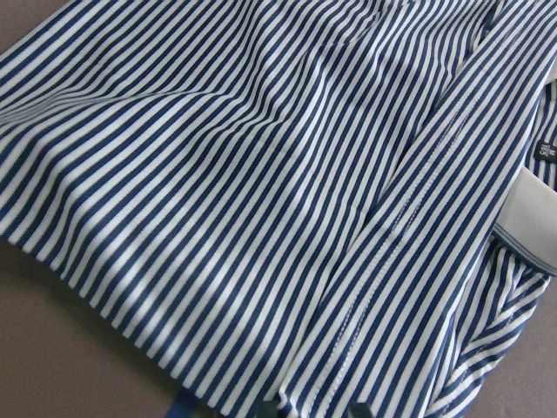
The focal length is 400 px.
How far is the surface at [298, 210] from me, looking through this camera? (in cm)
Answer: 21.0 centimetres
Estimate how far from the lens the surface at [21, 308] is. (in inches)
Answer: 6.8 inches
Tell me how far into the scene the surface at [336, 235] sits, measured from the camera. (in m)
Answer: 0.211 metres
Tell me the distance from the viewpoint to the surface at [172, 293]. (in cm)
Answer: 17.9 centimetres
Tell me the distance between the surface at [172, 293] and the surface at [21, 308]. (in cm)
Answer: 6.5 centimetres
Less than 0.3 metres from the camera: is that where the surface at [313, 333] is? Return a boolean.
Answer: True
